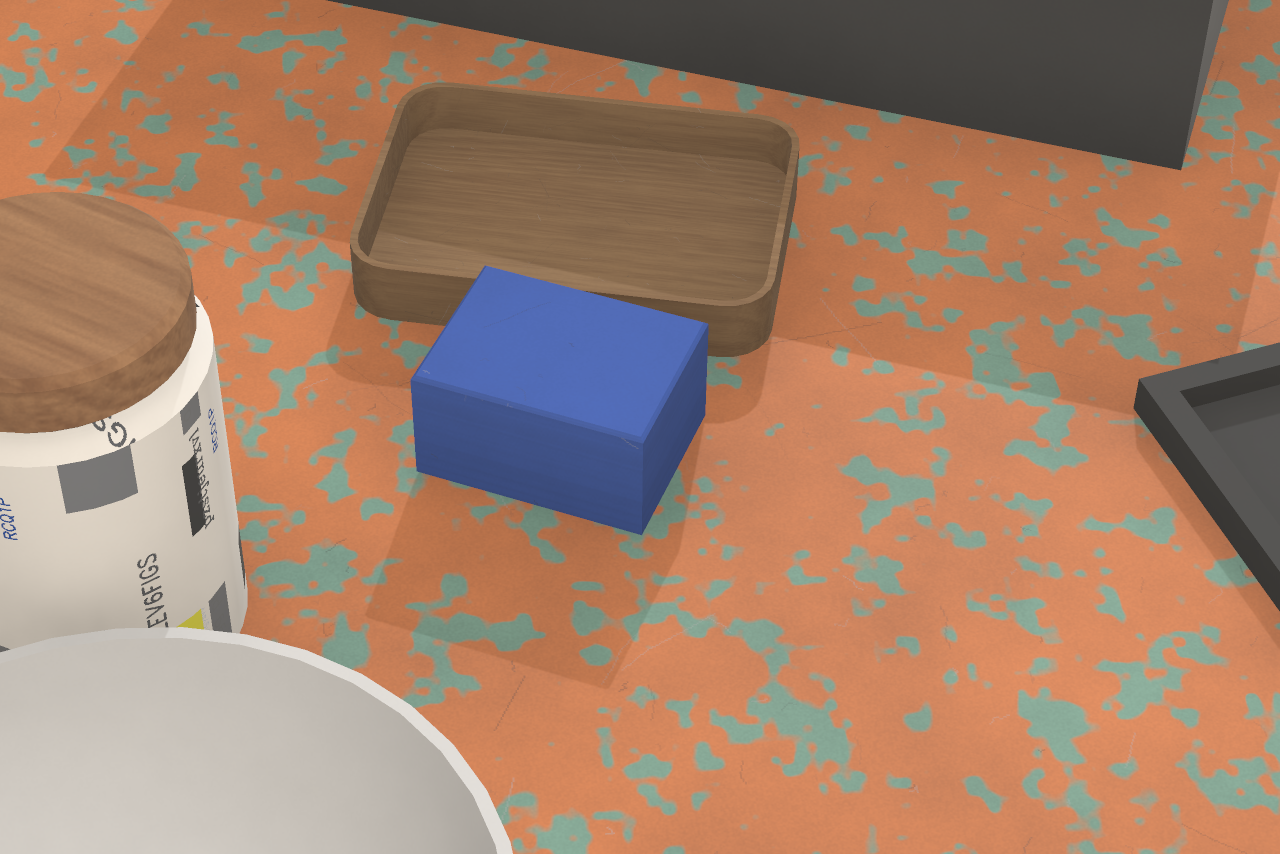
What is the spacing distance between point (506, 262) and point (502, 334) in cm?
6.8

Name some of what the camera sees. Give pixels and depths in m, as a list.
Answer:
- tray (579,206): 0.737 m

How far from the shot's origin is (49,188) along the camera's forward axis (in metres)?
0.74

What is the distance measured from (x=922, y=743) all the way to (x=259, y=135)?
27.6 centimetres

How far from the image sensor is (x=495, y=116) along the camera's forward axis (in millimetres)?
755

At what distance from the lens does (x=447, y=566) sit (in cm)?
64.5

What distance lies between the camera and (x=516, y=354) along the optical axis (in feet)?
2.13

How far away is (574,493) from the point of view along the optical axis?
0.65m

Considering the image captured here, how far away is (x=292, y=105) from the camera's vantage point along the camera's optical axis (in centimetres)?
77.3

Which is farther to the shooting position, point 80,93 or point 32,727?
point 80,93

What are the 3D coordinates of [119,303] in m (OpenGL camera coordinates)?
(-0.106, 0.025, -0.552)

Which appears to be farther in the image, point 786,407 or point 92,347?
point 786,407

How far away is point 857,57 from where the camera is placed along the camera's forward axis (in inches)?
30.06

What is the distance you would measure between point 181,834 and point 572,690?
9.6 cm

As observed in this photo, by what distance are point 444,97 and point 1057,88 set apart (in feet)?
0.56

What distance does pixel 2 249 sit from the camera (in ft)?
1.85

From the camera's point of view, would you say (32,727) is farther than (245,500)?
No

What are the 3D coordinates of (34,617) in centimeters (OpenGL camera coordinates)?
(-12.9, -4.1, -57.9)
